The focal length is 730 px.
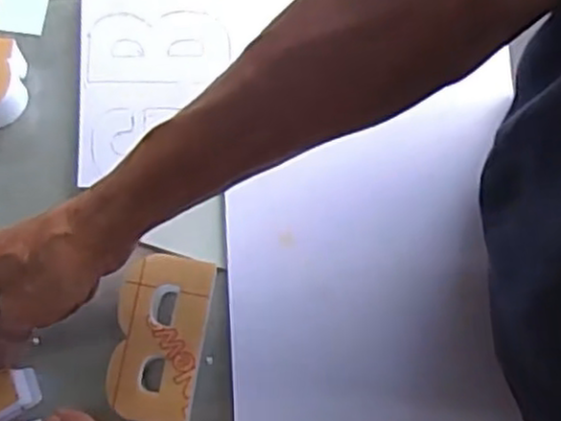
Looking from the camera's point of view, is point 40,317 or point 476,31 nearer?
point 476,31

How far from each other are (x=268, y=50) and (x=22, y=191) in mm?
282

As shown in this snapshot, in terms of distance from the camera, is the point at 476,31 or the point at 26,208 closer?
the point at 476,31

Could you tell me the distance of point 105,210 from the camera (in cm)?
39.4

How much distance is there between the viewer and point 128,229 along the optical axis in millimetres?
402

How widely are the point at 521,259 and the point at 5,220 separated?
15.01 inches

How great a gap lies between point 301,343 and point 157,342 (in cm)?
10.6

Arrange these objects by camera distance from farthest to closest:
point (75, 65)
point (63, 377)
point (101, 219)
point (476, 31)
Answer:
point (75, 65), point (63, 377), point (101, 219), point (476, 31)

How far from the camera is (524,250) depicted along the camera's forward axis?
14.45 inches

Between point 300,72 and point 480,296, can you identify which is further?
point 480,296

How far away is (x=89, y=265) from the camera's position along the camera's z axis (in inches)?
15.78

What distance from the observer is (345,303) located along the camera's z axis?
53.0 centimetres

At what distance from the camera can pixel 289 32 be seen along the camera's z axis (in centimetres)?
35.2

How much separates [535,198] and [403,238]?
18.1 cm

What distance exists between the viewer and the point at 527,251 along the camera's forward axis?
363 millimetres

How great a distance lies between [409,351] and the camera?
52.6cm

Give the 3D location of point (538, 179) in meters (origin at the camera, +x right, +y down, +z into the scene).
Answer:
(0.124, -0.015, 0.362)

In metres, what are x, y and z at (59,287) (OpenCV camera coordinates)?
(-0.125, 0.043, 0.404)

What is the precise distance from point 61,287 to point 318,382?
20.3 cm

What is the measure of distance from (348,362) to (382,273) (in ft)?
0.224

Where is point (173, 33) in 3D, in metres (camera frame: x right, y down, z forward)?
(-0.084, -0.138, 0.559)

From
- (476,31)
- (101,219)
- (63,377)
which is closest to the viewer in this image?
(476,31)

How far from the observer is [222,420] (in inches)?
19.85
